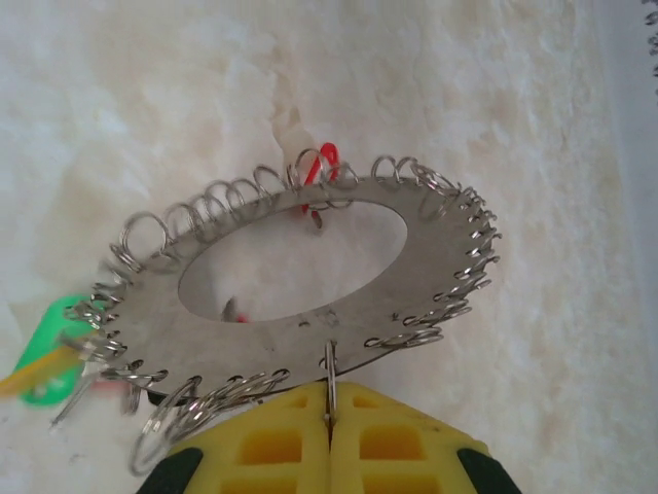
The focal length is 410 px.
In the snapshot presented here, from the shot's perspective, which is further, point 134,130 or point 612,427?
point 612,427

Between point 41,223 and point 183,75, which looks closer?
point 41,223

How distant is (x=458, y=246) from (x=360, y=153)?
144 millimetres

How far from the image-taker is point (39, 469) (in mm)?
159

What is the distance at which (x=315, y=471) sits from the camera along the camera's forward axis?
2.28 inches

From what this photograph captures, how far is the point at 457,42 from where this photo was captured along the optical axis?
12.85 inches

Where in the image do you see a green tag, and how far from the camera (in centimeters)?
[52, 329], 15.2 centimeters

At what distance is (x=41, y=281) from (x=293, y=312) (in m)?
0.12

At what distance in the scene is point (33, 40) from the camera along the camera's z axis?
0.558 feet

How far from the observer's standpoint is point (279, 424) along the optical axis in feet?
0.23

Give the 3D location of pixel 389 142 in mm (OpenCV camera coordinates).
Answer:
(41, -74, 276)

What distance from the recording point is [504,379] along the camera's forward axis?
32.1cm

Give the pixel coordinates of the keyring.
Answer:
(437, 263)

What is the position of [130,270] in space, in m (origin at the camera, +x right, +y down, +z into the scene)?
(-0.089, 0.008, 0.179)

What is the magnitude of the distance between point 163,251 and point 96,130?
62 mm

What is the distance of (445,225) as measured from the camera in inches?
5.65

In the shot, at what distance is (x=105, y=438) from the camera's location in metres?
0.17

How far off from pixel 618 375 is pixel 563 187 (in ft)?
0.69

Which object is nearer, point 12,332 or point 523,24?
point 12,332
